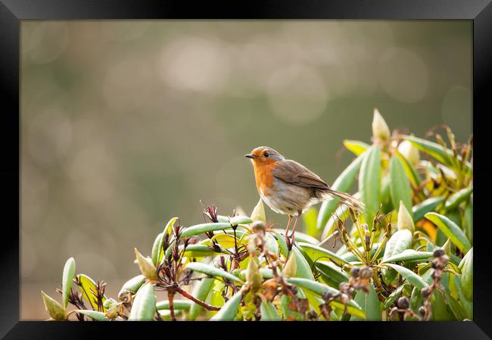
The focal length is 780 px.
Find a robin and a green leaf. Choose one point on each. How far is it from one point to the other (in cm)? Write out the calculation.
Robin: at (291, 185), depth ≈ 93.2 cm
Green leaf: at (370, 182), depth ≈ 82.8 cm
Gap in the image plane ≈ 7.8 cm
Depth gap = 93.2 − 82.8 = 10.4 cm
Straight-line distance = √(gap in the image plane² + depth gap²) = √(7.8² + 10.4²) = 13.0 cm
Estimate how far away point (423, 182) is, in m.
0.905
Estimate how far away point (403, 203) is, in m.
0.822
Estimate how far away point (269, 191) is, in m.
0.943
